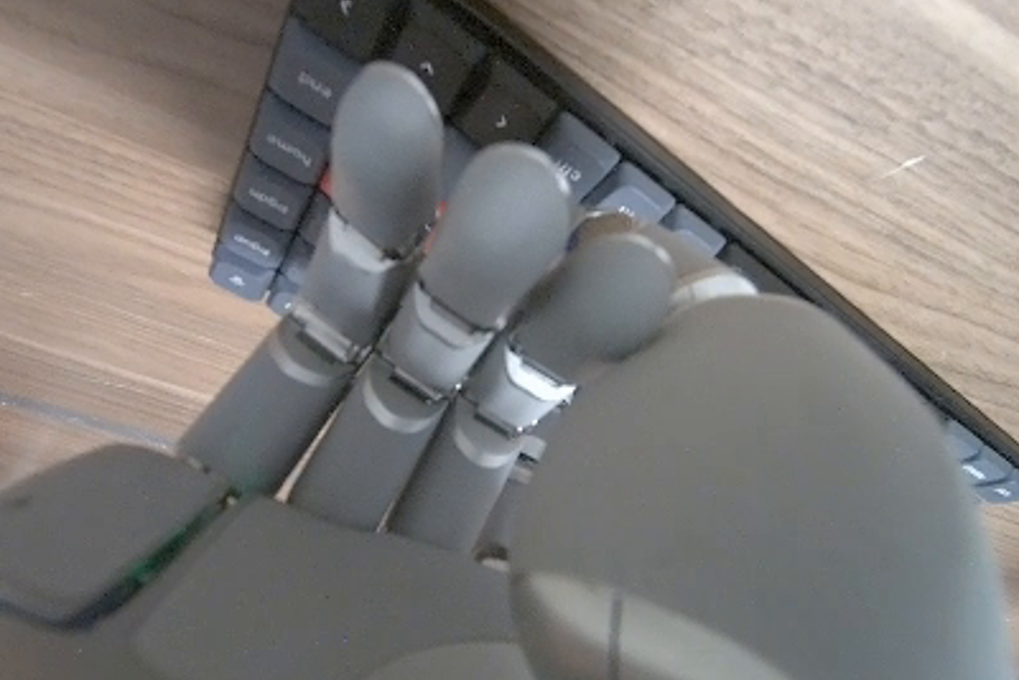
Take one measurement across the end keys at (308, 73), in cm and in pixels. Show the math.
Physical size ≈ 1.5 cm
Edges: (289, 104), (327, 46)
Size in pixels = √((327 − 289)² + (104 − 46)²) = 69 px
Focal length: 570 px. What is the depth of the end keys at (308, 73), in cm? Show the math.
Depth = focal length × physical size ÷ size in pixels = 570 × 1.5 ÷ 69 = 12.4 cm
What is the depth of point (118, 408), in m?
0.340
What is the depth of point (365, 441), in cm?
9.1
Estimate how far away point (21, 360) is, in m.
0.305
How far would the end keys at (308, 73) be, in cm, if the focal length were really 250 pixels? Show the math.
Depth = focal length × physical size ÷ size in pixels = 250 × 1.5 ÷ 69 = 5.4 cm
